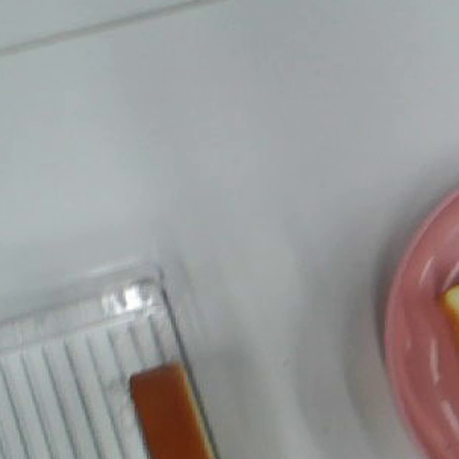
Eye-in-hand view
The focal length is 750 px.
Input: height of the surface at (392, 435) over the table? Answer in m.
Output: 0.000
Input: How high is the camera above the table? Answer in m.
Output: 0.381
